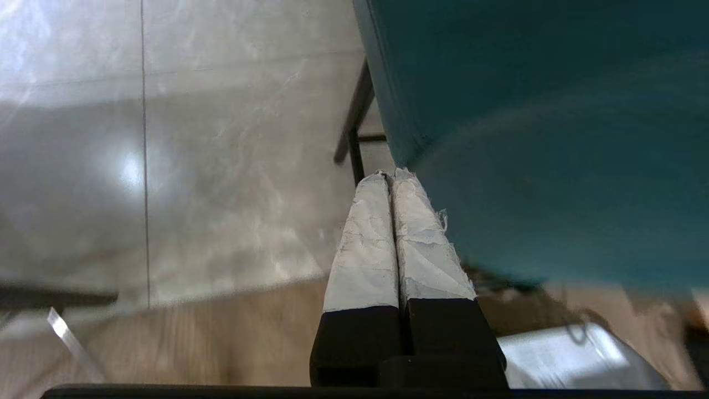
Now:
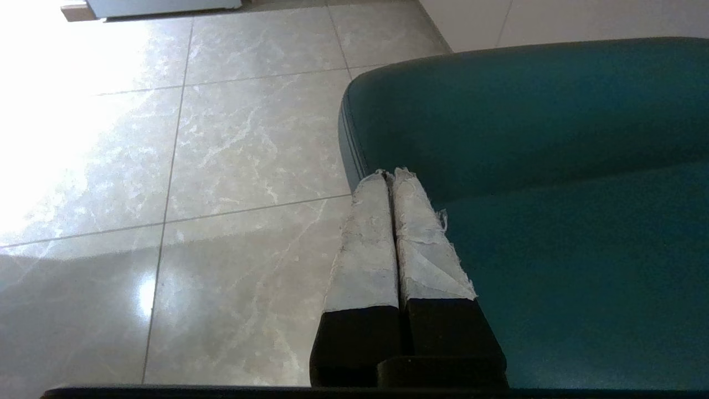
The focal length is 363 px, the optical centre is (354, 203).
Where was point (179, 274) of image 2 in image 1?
[166, 124]
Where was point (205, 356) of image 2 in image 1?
[199, 194]
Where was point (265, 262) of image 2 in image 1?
[247, 115]
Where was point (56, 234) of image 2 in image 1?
[31, 81]
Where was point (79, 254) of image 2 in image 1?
[61, 103]
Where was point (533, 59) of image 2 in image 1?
out of view
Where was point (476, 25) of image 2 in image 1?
out of view
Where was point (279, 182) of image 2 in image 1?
[258, 38]
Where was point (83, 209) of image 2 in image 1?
[53, 58]
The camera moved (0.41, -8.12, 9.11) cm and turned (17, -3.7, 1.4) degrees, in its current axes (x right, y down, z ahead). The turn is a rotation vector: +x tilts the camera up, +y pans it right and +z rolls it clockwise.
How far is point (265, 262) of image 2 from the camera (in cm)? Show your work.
Match in image 1: (247, 115)
Lens distortion: small
With the camera's turn undone = (247, 115) rotated by (-17, 3.7, -1.4) degrees = (274, 227)
Disparity in y = 227 - 262 = -35 px
Pixels from centre = 227 - 203 = 24 px
Depth = (focal length * move down - pixels from centre * move ahead) / disparity = (363 * (-8.12) - 24 * 9.11) / (-35) = (-2947.56 - 218.64) / (-35) = -3166.2 / (-35) = 90.5 cm
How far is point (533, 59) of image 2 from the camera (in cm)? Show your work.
Match in image 1: out of view, so can't triangulate
Estimated depth: about 34.4 cm
